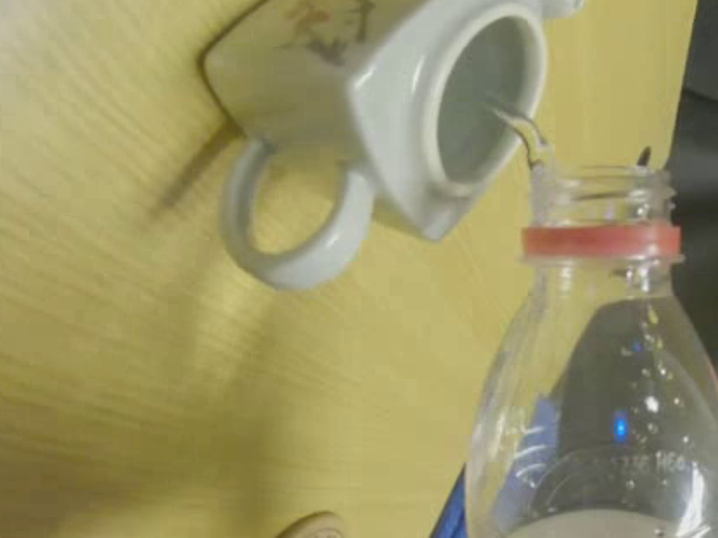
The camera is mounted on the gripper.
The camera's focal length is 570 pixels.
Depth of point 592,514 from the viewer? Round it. 0.08 m
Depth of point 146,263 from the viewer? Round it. 0.18 m
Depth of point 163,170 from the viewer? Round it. 0.17 m
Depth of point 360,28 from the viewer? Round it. 0.11 m
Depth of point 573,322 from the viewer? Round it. 0.09 m
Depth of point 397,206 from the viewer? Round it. 0.13 m
